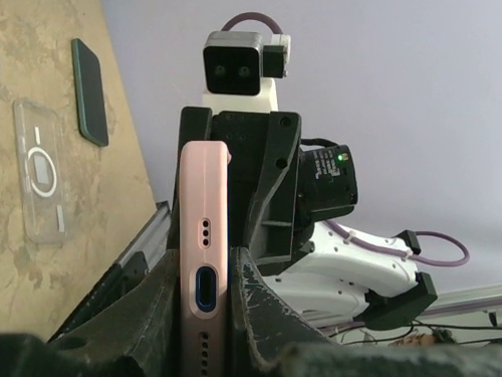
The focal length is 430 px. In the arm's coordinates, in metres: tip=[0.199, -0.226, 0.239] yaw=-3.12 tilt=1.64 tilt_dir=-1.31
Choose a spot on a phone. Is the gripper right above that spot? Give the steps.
Phone: pixel (203, 161)
Going straight down, the gripper lands: left of the picture
Error right in the picture ≈ -0.045 m (as if seen from straight overhead; perspective puts the point's pixel right of the landing spot)
Error up in the picture ≈ -0.015 m
Picture right, in the arm's axes = (cos(yaw), sin(yaw)) = (cos(-3.12), sin(-3.12)) = (-1.000, -0.022)
Picture up, in the arm's axes = (-sin(yaw), cos(yaw)) = (0.022, -1.000)
Move = error right * picture right + error up * picture up = -0.045 * (-1.000, -0.022) + (-0.015) * (0.022, -1.000) = (0.045, 0.016) m
Goal = tip + move = (0.199, -0.226) + (0.045, 0.016) = (0.244, -0.210) m
Length of the move = sqrt(0.045^2 + 0.016^2) = 0.048 m
Lined up (within 0.02 m)? 0.048 >= 0.02, so no
